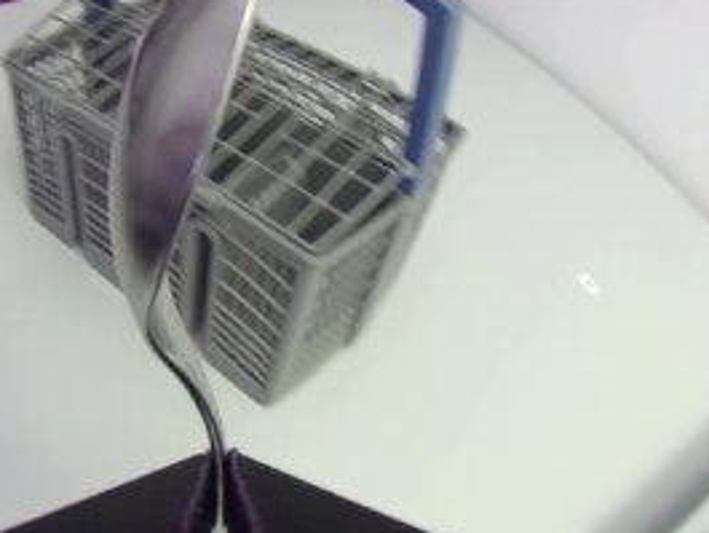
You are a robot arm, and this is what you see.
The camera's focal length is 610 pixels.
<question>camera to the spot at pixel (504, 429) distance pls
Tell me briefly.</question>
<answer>13.7 in.</answer>
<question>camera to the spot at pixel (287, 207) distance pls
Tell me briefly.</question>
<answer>9.9 in.</answer>
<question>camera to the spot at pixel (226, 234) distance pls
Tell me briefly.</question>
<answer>10.3 in.</answer>
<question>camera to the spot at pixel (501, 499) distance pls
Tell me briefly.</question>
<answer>12.4 in.</answer>
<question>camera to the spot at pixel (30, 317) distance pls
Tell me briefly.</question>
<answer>12.3 in.</answer>
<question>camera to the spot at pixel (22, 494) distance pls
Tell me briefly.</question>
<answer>9.6 in.</answer>
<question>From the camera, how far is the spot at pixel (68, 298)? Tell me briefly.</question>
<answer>I'd say 12.9 in.</answer>
